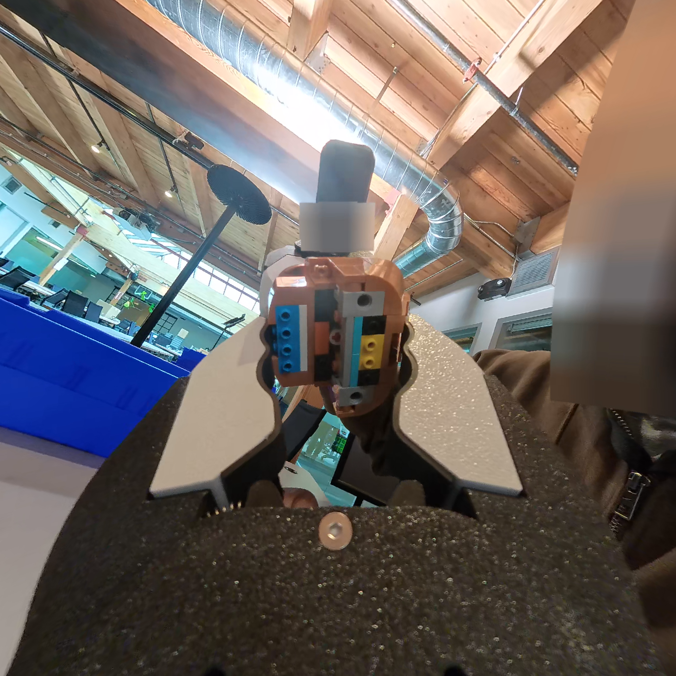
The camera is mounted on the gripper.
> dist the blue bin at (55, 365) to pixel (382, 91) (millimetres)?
The distance of the blue bin at (55, 365) from pixel (382, 91) is about 2701 millimetres.
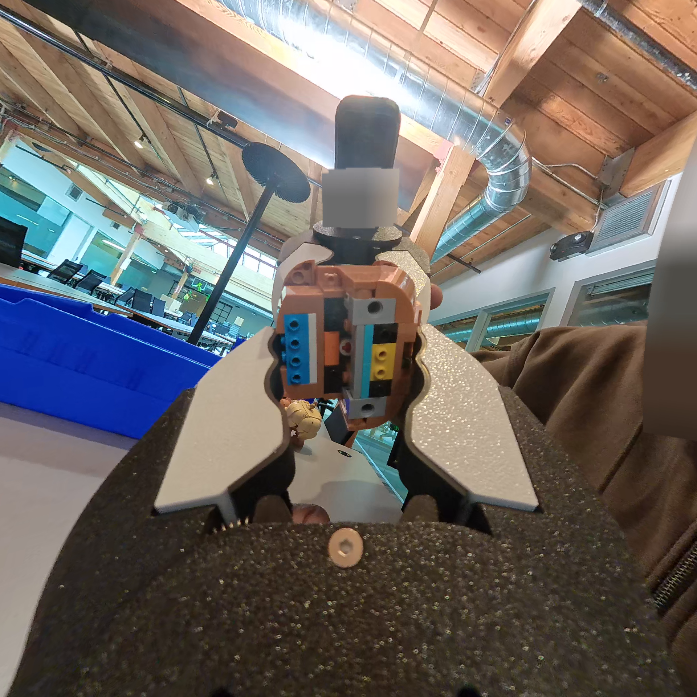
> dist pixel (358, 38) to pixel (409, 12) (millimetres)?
The distance of pixel (358, 38) from pixel (409, 12) is about 814 millimetres.
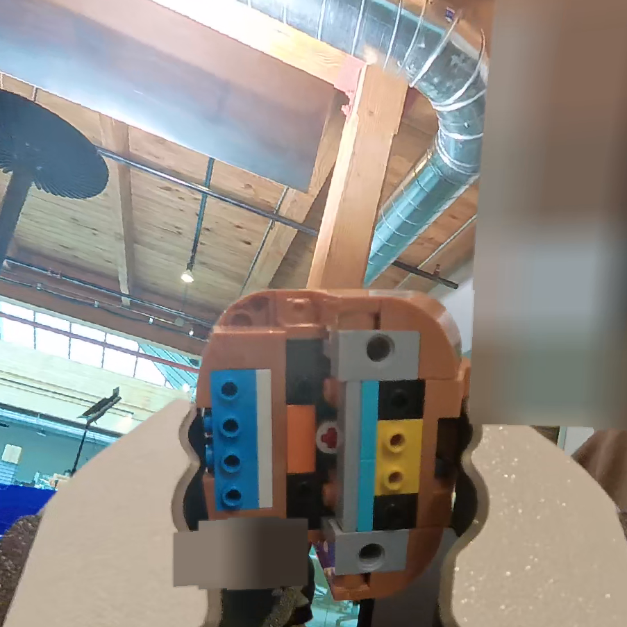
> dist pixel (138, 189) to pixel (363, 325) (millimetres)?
The distance of pixel (138, 189) from pixel (363, 325) is about 5065 millimetres.
